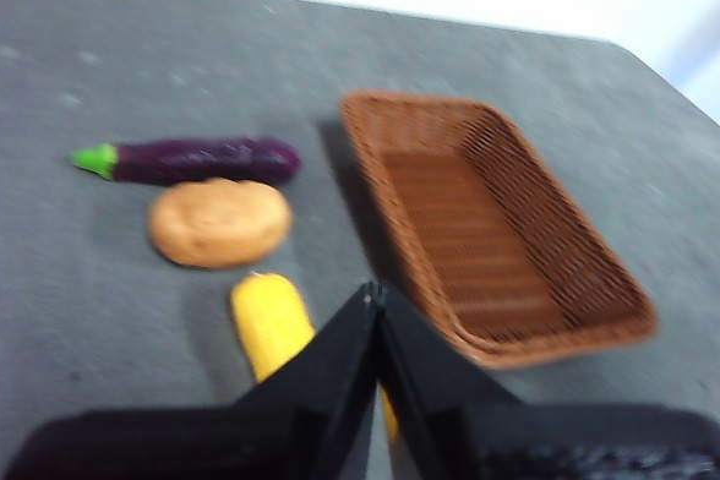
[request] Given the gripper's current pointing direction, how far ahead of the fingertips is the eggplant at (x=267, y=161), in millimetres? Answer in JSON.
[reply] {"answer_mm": 322}
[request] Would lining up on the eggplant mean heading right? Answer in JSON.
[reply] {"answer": false}
